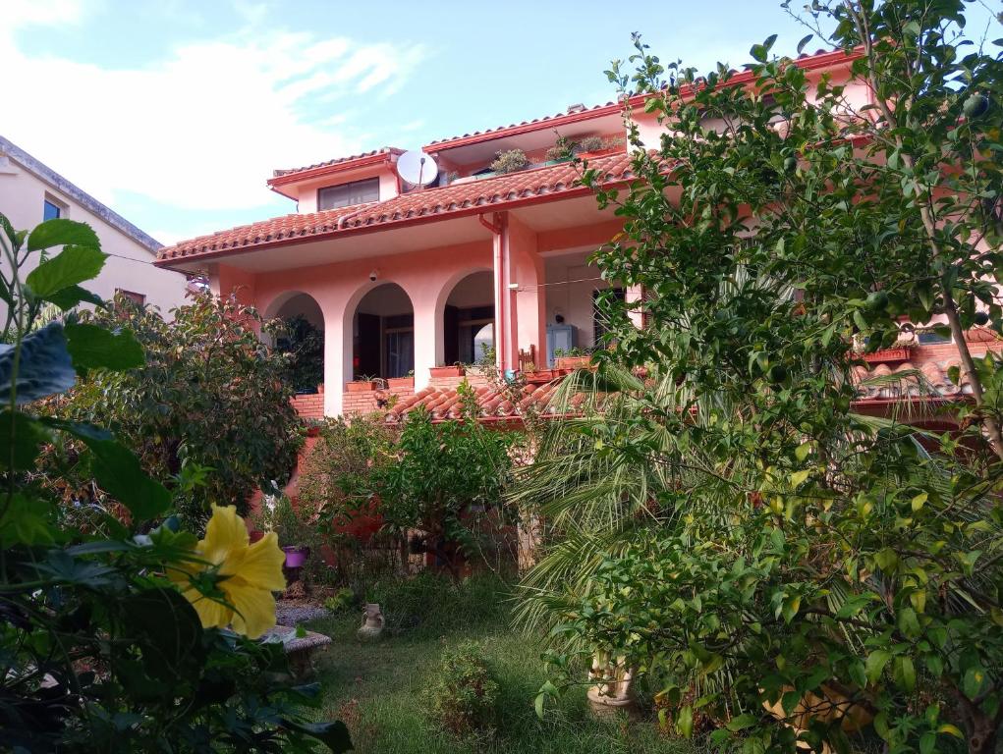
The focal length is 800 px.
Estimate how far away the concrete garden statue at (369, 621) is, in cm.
782.4
